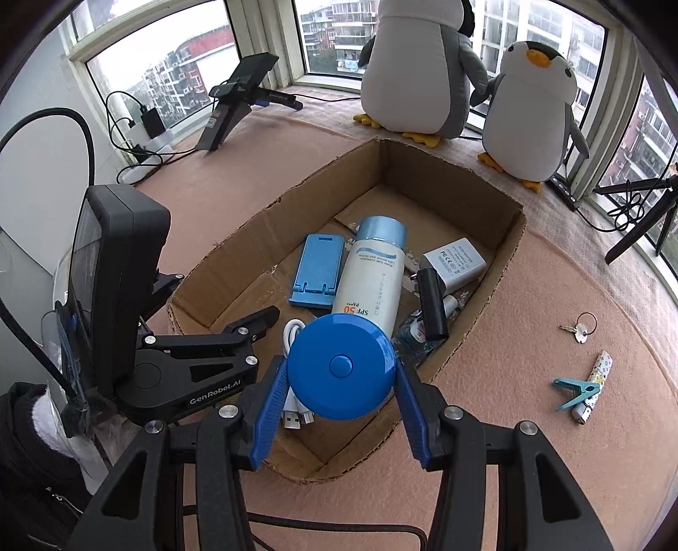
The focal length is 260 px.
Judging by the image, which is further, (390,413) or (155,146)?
(155,146)

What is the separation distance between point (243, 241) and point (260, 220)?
21 millimetres

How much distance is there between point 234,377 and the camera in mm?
130

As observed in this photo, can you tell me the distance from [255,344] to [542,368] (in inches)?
9.91

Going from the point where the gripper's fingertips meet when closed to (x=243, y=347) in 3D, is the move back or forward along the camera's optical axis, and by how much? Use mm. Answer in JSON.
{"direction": "forward", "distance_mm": 25}

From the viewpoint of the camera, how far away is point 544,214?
0.25 metres

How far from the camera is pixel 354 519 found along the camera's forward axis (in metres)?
0.14

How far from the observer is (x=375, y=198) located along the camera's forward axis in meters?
0.27

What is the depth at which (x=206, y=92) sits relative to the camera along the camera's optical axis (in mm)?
445

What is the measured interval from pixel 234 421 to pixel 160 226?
0.07 meters

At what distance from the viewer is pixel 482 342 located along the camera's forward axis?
19.3cm

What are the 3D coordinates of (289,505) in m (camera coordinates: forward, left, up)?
(0.147, 0.039, -0.160)

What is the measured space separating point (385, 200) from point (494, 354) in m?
0.19

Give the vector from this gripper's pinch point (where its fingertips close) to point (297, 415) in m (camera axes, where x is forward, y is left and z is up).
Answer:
(0.034, 0.030, -0.046)

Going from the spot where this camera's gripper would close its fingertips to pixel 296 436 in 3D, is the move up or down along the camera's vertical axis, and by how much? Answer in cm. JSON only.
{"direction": "down", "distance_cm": 6.8}

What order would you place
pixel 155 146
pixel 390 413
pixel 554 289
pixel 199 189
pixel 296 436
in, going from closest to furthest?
pixel 390 413
pixel 296 436
pixel 554 289
pixel 199 189
pixel 155 146

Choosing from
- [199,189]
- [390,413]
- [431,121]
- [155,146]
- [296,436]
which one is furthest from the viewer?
[155,146]

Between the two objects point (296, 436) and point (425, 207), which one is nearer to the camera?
point (296, 436)

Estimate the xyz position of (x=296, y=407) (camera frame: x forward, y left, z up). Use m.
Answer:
(0.162, 0.029, -0.076)

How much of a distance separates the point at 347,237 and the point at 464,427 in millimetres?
207

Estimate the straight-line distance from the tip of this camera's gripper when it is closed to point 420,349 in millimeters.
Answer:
75

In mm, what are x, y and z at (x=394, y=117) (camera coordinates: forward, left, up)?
(319, -81, 263)

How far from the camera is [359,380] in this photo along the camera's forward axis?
10.6 cm

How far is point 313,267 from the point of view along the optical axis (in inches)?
8.95

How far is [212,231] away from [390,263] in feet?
0.70

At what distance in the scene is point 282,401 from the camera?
0.10 meters

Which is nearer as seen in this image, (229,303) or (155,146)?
(229,303)
